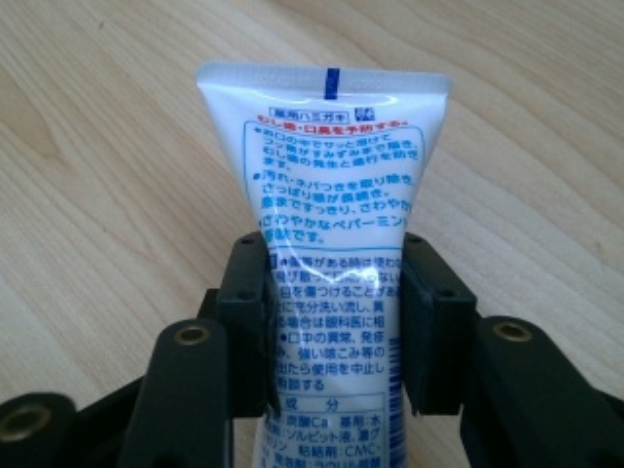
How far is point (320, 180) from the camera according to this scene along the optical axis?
0.084 metres

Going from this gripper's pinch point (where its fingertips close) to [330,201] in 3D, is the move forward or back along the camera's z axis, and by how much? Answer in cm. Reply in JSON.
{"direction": "back", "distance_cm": 2.9}

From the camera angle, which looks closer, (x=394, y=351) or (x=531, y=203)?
(x=394, y=351)

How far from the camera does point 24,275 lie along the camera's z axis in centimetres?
13.4

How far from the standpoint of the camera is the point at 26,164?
14.5 centimetres

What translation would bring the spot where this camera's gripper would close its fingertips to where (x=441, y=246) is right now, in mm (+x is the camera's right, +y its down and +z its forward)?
(38, -2, 27)

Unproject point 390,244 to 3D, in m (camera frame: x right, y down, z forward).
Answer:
(0.015, 0.002, 0.084)

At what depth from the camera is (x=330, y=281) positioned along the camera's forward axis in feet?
0.269

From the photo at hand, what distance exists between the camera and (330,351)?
0.081 m

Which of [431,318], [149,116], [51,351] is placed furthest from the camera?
[149,116]

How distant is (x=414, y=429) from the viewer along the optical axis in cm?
12.4

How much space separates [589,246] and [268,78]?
118 millimetres

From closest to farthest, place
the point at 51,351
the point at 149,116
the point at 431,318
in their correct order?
the point at 431,318 → the point at 51,351 → the point at 149,116

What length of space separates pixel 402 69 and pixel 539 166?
0.194 feet

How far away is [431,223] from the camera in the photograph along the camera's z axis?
0.464 feet

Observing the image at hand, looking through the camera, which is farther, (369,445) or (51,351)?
(51,351)

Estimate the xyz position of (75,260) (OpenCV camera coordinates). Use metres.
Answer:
(-0.078, 0.009, 0.136)

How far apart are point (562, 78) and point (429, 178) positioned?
0.213 feet

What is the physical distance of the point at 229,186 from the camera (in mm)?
144

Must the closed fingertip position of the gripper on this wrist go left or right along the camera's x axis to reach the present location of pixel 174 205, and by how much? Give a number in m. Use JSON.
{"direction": "left", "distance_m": 0.050}

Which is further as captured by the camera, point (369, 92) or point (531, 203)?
point (531, 203)

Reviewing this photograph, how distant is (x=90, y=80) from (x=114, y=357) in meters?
0.102

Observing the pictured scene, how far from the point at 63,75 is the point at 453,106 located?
145 mm

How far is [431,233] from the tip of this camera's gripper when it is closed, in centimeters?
4.5

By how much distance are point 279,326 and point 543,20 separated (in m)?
0.160

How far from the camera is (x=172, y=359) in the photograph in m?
0.061

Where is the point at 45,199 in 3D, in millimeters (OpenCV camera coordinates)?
(-92, -12, 141)
